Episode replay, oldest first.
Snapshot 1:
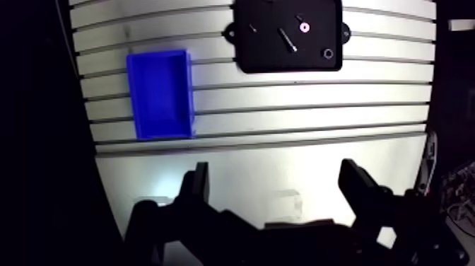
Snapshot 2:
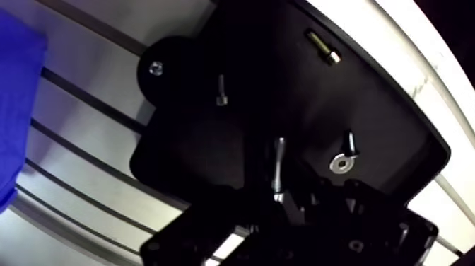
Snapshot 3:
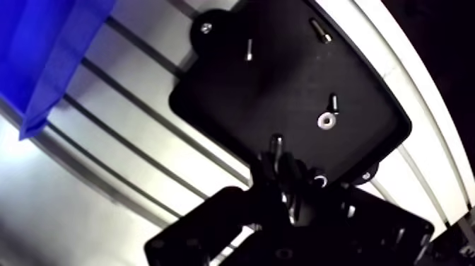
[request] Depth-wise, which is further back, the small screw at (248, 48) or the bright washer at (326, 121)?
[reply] The bright washer.
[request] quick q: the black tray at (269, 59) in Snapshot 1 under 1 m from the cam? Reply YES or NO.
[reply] YES.
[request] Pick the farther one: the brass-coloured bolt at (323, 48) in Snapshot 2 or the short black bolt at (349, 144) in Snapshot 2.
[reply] The short black bolt.
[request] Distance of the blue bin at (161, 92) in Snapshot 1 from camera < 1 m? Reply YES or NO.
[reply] YES.
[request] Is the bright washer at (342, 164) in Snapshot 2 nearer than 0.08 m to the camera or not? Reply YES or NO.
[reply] NO.
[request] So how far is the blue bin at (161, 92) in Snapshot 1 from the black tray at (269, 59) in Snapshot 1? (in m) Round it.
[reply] Around 0.21 m.
